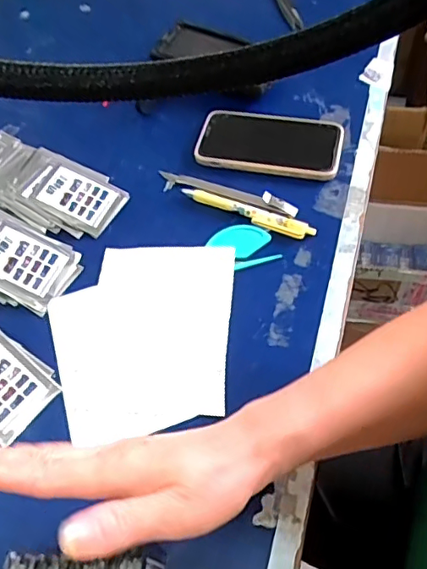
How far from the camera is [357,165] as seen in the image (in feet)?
1.769

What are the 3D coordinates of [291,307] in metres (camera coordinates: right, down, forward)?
(0.068, 0.019, 0.465)

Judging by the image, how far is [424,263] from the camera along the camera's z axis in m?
0.961

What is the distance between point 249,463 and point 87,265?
10.64 inches

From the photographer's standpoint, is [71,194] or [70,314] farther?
[71,194]

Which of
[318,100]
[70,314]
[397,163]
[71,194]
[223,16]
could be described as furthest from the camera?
[397,163]

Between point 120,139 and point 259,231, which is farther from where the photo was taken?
point 120,139

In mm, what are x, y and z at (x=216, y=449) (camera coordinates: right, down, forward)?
(2, 92, 307)

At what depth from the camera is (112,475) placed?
0.286 meters

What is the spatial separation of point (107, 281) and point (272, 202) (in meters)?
0.175

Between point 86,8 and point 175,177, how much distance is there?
379 mm

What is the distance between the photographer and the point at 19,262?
1.627 ft

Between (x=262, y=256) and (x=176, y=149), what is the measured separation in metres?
0.167

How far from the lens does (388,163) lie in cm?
81.2

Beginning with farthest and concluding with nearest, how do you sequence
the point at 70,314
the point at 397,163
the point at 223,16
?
the point at 397,163 → the point at 223,16 → the point at 70,314

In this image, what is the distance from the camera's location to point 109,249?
1.674 ft

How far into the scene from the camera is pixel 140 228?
0.522 meters

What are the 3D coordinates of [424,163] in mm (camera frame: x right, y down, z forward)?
(327, -188, 803)

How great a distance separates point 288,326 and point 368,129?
254mm

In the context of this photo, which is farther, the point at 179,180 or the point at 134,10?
the point at 134,10

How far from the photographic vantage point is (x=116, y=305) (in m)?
0.483

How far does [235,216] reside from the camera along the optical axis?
1.711 feet

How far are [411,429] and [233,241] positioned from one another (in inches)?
9.05
